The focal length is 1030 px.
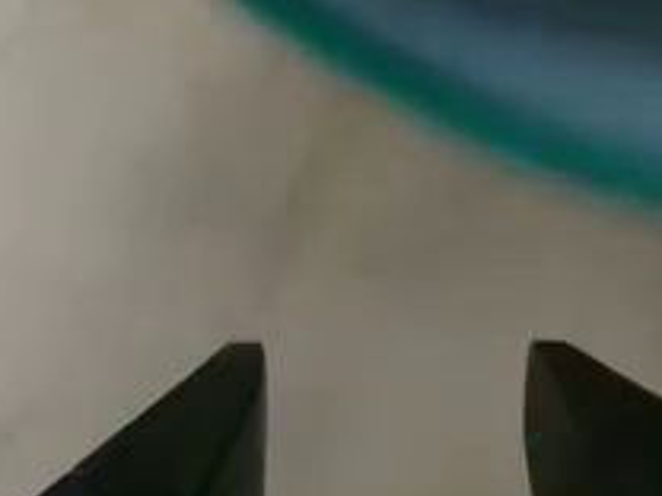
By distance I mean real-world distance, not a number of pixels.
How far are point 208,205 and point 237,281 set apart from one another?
1.0 cm

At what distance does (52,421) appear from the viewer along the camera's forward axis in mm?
125

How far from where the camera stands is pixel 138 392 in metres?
0.127

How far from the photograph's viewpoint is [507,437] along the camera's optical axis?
13.2 cm

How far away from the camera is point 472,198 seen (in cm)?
13.7

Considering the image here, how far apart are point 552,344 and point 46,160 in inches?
2.62

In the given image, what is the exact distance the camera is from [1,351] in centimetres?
12.5

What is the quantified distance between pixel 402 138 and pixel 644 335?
0.134 ft

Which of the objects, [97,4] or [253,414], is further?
[97,4]

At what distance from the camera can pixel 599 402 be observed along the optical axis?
0.091m

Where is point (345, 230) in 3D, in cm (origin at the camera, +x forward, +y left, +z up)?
(13.4, -0.2, 0.2)

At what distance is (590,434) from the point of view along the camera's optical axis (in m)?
0.087

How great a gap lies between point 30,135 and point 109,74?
0.013m

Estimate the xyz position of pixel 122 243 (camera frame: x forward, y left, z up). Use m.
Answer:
(0.129, 0.026, 0.001)

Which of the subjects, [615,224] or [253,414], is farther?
[615,224]

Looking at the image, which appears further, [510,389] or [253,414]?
[510,389]

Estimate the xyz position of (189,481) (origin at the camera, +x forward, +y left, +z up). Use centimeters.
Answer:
(7.3, 1.0, -1.6)

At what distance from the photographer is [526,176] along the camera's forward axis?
0.138m

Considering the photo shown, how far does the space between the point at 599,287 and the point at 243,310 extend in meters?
0.047

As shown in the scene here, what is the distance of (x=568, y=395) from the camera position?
0.093m

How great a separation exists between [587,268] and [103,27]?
0.071 m
